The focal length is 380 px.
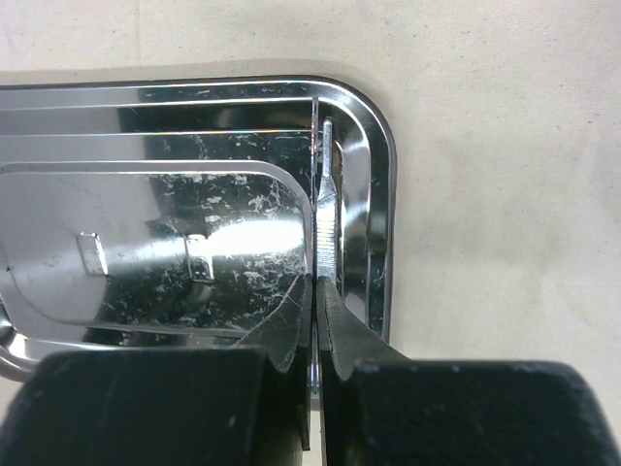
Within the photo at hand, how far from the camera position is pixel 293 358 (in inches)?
2.78

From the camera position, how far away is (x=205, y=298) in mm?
199

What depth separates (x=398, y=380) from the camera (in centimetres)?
3.2

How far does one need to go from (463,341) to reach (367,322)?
1.94 inches

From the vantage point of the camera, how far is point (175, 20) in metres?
0.15

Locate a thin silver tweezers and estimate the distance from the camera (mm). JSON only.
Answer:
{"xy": [327, 214], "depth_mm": 166}

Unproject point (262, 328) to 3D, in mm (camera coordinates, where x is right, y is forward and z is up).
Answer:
(-14, 94, -22)

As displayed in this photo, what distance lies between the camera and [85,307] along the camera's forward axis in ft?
0.70

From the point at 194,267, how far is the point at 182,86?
3.35 inches

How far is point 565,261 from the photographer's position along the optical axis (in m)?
0.17

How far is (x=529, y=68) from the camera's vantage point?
0.14 m

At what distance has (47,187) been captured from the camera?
0.19m

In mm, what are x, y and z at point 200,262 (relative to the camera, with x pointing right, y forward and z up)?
(-59, 191, -12)

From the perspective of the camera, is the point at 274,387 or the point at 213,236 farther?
the point at 213,236

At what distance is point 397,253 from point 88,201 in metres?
0.15

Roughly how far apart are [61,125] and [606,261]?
0.825 ft

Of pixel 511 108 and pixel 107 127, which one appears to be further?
pixel 107 127

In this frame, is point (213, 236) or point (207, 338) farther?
point (207, 338)
